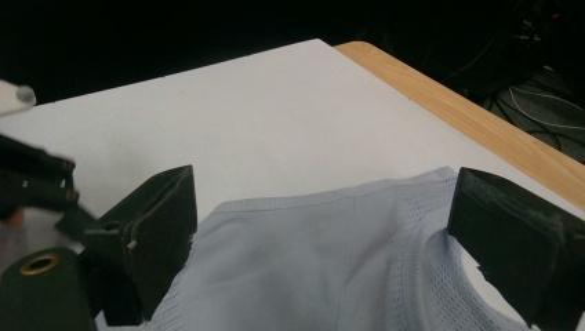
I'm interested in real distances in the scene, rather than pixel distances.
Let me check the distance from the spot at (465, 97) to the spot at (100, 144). ~154.0 cm
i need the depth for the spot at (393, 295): Roughly 17.9 cm.
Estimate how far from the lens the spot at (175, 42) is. Around 69.1 cm.
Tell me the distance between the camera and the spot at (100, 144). Roughly 30.0 cm.
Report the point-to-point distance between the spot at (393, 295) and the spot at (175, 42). Around 70.9 cm, point to point.
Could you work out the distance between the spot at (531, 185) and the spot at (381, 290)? About 20.6 cm apart.
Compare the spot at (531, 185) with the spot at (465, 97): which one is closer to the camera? The spot at (531, 185).
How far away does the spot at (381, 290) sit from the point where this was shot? 17.4 cm from the camera.
